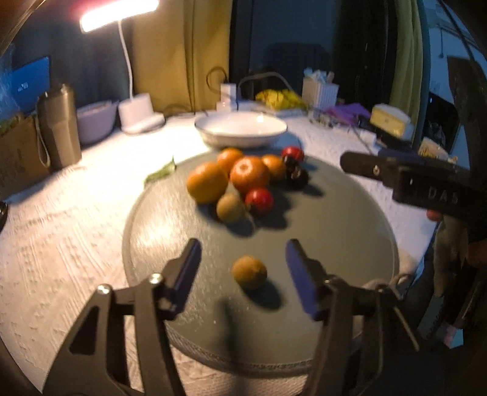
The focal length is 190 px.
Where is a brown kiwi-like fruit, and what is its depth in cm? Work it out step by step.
Pixel: (230, 207)
Endpoints: (217, 216), (241, 200)
Span in the image = sqrt((241 - 217)**2 + (216 - 200)**2) = 29 px
Physical span ~ 2.6 cm
Depth = focal length * physical span / span in the image = 190 * 2.6 / 29 = 17.0 cm
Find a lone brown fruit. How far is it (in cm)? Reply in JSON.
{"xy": [250, 271], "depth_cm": 11.9}
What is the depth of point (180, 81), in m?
0.413
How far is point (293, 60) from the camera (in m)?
0.595
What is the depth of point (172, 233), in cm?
16.6
